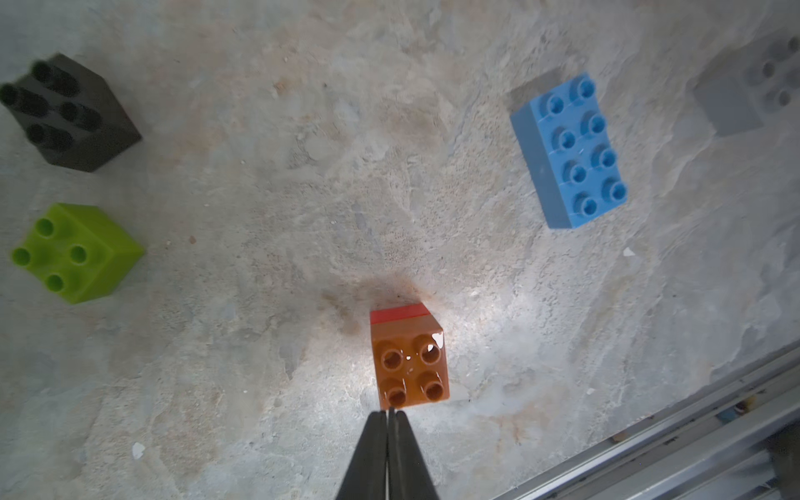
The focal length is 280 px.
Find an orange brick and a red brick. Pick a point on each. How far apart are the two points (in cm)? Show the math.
Orange brick: at (408, 371), depth ≈ 11.6 cm
Red brick: at (398, 313), depth ≈ 14.4 cm
Difference in the image plane ≈ 1.8 cm
Depth difference = 14.4 − 11.6 = 2.8 cm
Straight-line distance = √(difference in the image plane² + depth difference²) = √(1.8² + 2.8²) = 3.3 cm
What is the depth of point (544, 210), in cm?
15.3
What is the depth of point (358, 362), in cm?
15.6
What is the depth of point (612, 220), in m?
0.159
